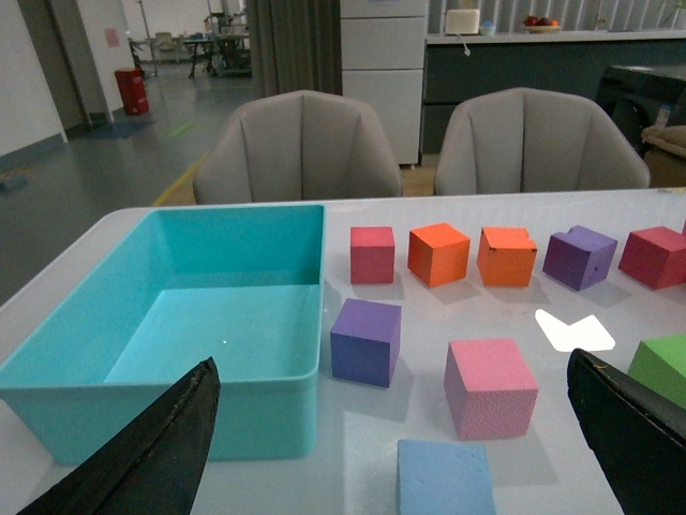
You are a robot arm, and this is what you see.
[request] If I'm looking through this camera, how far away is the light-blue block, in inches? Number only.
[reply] 10.8
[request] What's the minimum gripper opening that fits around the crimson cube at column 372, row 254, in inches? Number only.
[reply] 2.2
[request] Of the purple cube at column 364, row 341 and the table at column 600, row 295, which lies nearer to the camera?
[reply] purple cube
